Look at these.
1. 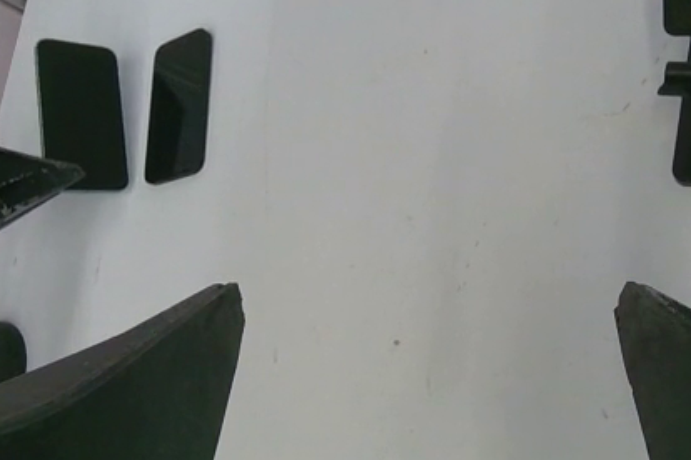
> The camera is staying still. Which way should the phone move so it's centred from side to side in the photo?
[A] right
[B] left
[A]
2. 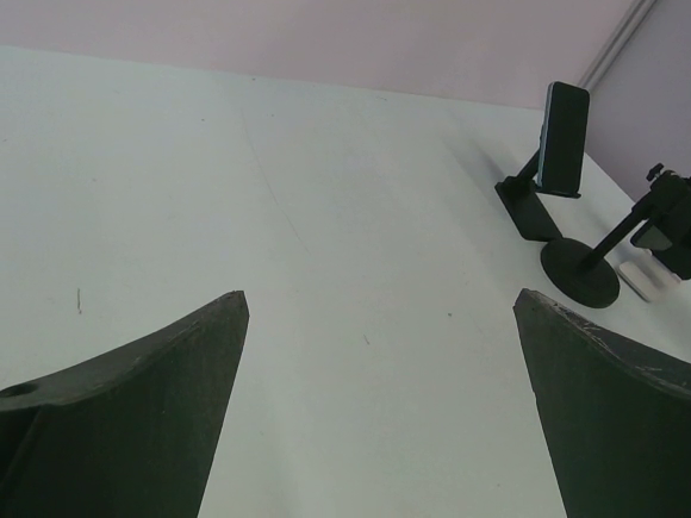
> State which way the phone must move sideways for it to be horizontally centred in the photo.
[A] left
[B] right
[A]
